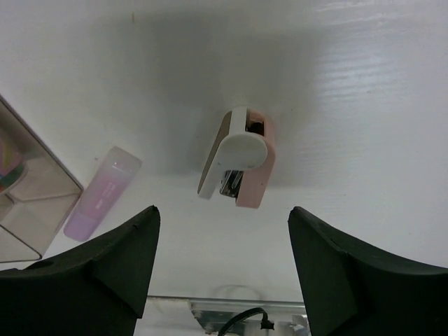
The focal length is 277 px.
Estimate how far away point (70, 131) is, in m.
0.180
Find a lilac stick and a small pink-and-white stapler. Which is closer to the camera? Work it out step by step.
Lilac stick: at (102, 192), depth: about 19.9 cm
Small pink-and-white stapler: at (237, 158), depth: about 14.6 cm
Depths: 14.6 < 19.9
Answer: small pink-and-white stapler
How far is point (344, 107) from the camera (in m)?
0.147
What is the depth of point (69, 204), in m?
0.234
